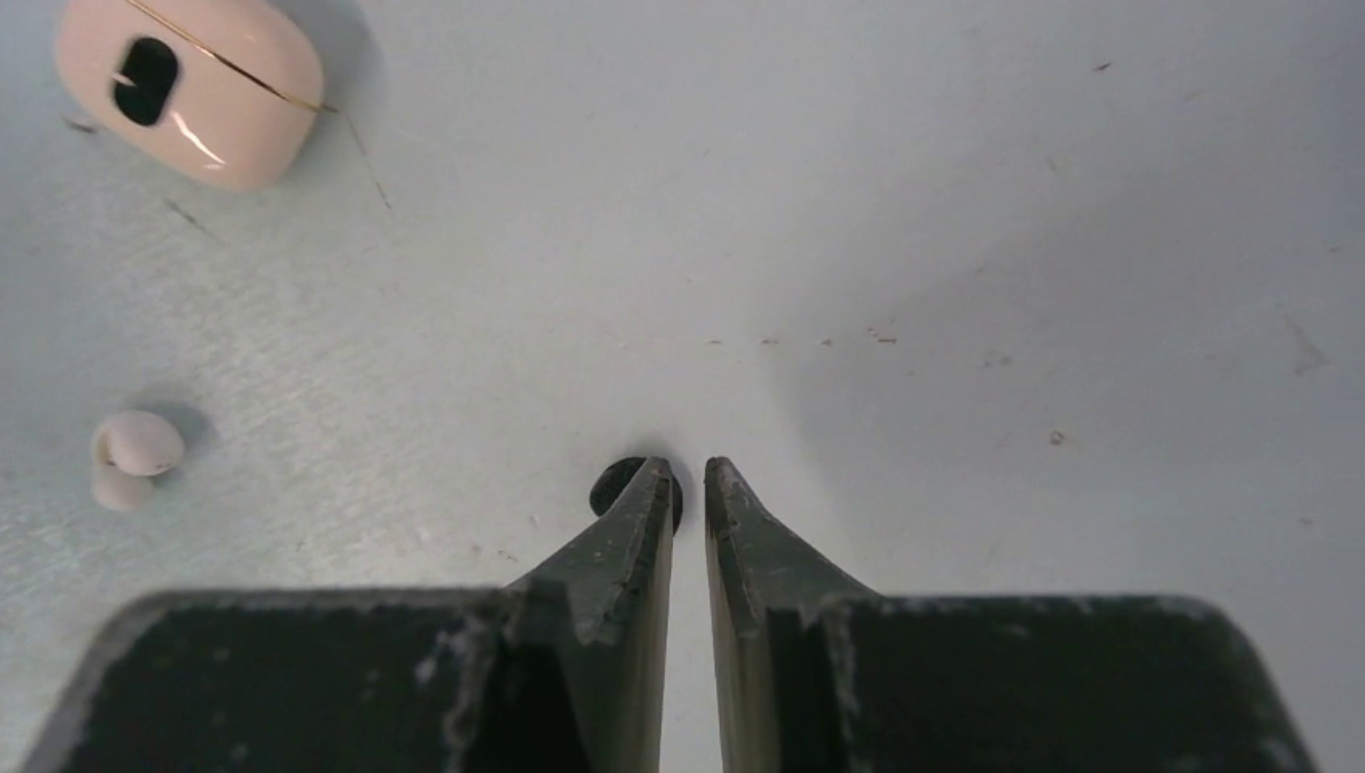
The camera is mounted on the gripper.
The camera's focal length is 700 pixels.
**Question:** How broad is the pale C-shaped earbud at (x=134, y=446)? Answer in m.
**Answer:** approximately 0.028 meters

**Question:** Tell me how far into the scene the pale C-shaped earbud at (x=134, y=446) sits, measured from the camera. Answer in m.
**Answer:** approximately 0.179 meters

